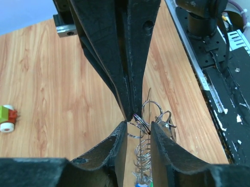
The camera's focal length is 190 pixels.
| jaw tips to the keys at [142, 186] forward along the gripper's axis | 12 mm. |
